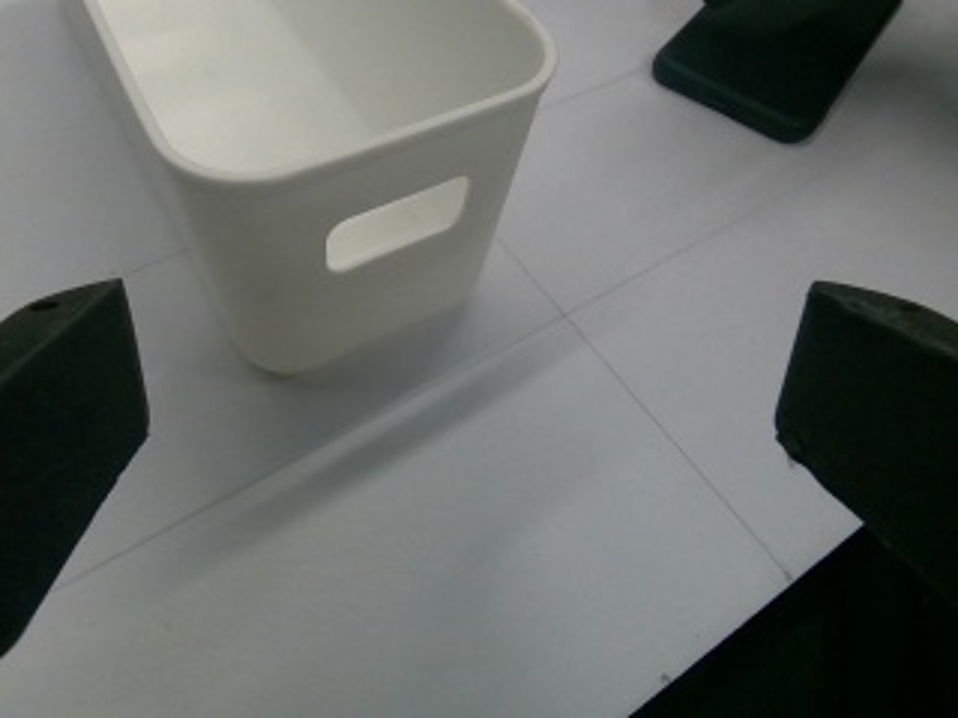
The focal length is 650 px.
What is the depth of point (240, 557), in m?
0.181
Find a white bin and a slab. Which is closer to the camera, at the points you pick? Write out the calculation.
White bin: at (336, 166), depth ≈ 13.4 cm
Slab: at (776, 61), depth ≈ 30.0 cm
Compare the depths: 13.4 < 30.0
Answer: white bin
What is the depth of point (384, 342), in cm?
22.1
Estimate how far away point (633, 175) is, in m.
0.271
